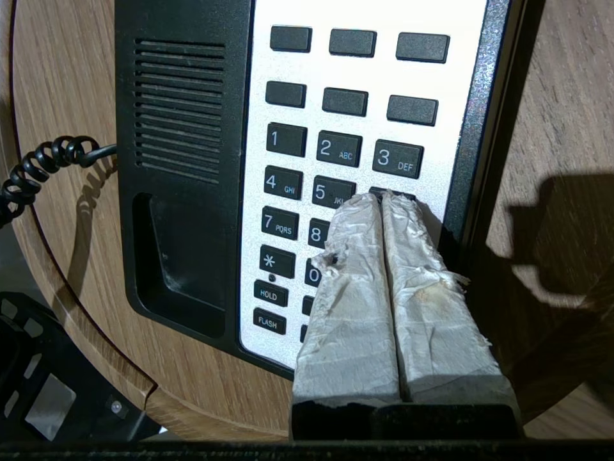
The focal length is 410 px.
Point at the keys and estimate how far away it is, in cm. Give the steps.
Position in the image: (329, 148)
Opposite edges: (317, 145), (360, 152)
Apparent size = √((360 - 317)² + (152 - 145)²) = 44 px
Actual size ≈ 1.5 cm
Distance = focal length · actual size / apparent size = 410 · 1.5 / 44 = 14.0 cm
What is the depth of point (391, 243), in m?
0.11
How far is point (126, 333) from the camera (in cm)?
25.3
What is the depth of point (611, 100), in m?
0.14
